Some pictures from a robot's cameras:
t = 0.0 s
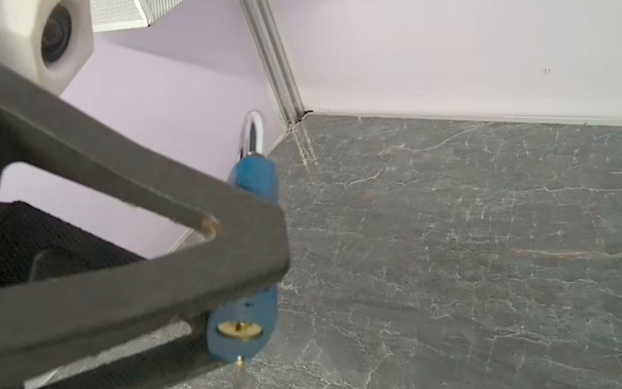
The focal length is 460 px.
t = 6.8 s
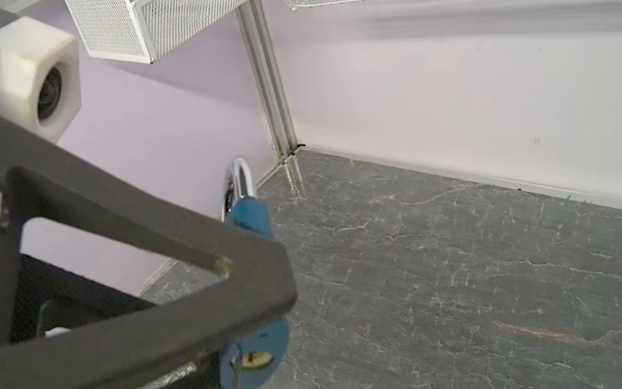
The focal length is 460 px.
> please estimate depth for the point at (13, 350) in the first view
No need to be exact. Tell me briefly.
Its depth is about 60 millimetres.
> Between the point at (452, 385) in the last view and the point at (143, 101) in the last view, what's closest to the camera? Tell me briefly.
I'd say the point at (452, 385) in the last view.
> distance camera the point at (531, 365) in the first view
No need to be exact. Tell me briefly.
Roughly 389 millimetres from the viewpoint.
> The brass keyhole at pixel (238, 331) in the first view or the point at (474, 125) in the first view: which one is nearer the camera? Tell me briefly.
The brass keyhole at pixel (238, 331) in the first view is closer.
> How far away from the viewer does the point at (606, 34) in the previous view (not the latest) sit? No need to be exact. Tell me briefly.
561 millimetres from the camera.
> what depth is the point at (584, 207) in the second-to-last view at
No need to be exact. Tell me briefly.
Depth: 493 millimetres.
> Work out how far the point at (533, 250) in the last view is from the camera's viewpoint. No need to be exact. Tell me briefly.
That's 543 millimetres.
